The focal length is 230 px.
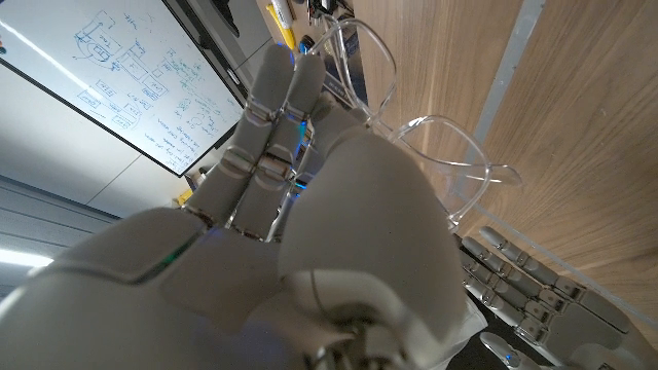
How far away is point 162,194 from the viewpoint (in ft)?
7.54

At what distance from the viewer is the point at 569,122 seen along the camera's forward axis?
280 millimetres

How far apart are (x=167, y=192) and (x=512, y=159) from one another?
2721 millimetres

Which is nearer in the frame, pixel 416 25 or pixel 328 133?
pixel 328 133

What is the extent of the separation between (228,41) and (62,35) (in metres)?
0.92

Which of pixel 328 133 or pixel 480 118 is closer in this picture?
pixel 328 133

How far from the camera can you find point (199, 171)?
2403mm

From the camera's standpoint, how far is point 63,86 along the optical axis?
1279mm

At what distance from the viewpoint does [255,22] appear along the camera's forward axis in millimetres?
1849

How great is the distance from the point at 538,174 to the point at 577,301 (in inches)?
7.18

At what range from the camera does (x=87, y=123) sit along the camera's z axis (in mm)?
1636

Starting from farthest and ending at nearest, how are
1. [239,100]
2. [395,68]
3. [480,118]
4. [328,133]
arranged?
[239,100] → [395,68] → [480,118] → [328,133]

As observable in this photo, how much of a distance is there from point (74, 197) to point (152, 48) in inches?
51.48

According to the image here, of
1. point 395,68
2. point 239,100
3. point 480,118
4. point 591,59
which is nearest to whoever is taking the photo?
point 591,59

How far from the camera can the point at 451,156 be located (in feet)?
1.60

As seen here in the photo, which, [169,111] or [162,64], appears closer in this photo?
[162,64]

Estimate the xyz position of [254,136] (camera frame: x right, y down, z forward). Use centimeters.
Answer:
(-3.1, -2.2, 10.0)

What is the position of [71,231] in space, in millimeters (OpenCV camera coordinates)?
(-1812, 273, 1632)

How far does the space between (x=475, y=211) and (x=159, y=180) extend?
8.378 ft

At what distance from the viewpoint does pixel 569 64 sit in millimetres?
242

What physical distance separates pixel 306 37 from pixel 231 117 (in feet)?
4.69

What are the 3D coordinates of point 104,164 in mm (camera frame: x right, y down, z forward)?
(-1759, -189, 1821)

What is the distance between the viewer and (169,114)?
5.653ft
